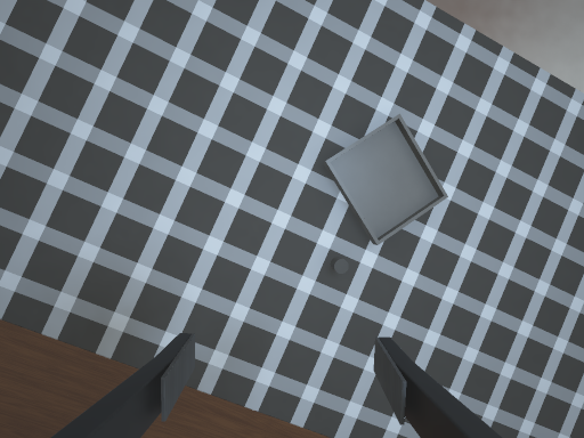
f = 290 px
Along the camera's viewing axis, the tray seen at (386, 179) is 347mm out.
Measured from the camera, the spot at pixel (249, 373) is 335mm away.
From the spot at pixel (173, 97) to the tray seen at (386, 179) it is 256mm.
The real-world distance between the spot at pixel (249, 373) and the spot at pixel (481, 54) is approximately 475mm.
